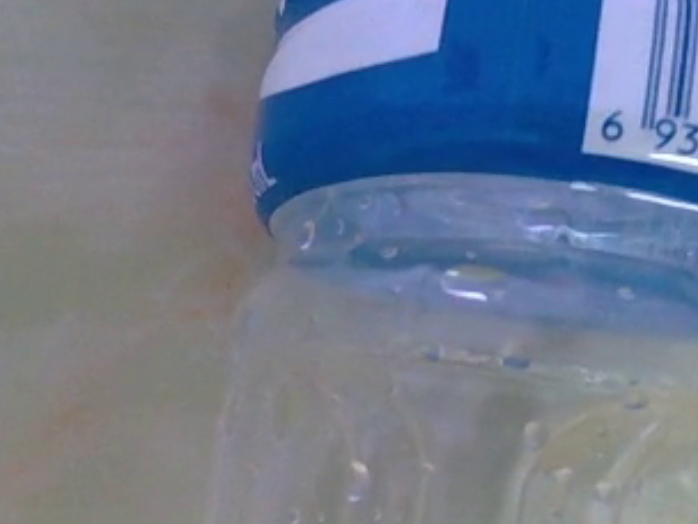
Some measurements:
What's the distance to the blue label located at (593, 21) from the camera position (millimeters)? 63 millimeters
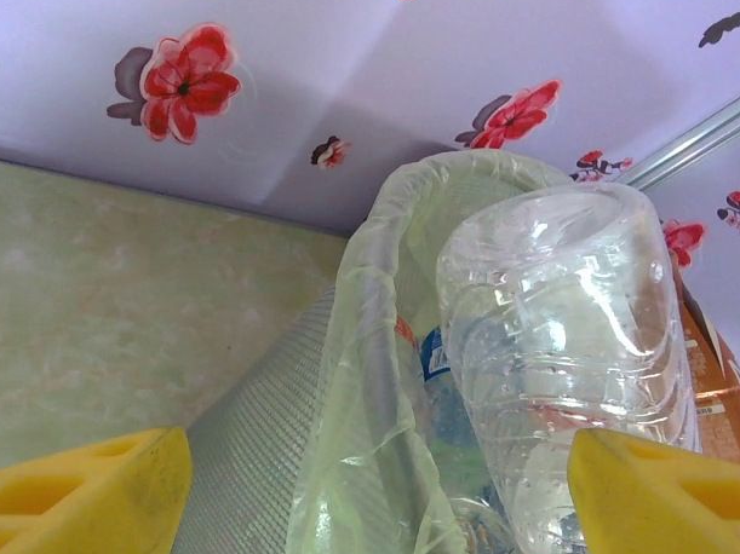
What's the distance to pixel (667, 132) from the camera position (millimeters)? 625 millimeters
